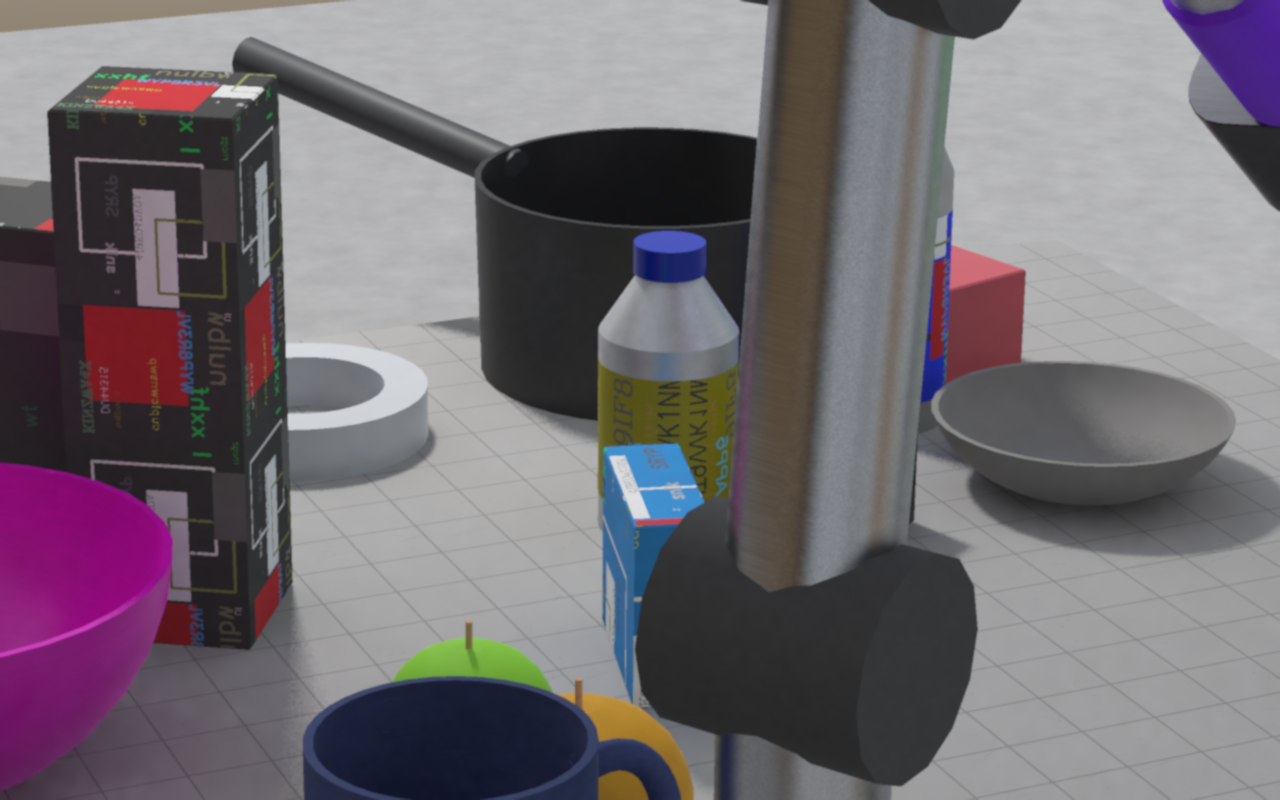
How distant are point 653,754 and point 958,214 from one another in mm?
3761

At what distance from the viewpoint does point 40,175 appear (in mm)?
4860

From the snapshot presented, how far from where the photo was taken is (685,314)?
1358mm

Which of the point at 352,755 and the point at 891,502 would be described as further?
the point at 352,755

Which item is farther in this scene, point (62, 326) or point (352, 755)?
point (62, 326)

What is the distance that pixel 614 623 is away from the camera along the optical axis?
1.28 metres

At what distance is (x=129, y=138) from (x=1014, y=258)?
66.8cm

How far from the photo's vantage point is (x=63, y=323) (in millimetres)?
1248

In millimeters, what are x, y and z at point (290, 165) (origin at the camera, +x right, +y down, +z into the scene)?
(-519, -348, 4921)

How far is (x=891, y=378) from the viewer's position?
0.87 meters

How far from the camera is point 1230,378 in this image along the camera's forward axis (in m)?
1.59

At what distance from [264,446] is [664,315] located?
179 millimetres

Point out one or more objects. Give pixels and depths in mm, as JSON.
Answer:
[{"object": "box", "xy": [180, 327], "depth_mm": 1242}]

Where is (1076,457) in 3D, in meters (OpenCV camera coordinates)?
(0.195, 0.026, 1.476)

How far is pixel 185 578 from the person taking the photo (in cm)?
127.7

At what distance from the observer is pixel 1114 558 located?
1379mm

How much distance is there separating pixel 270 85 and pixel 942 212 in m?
0.36

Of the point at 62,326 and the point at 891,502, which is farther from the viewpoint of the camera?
the point at 62,326
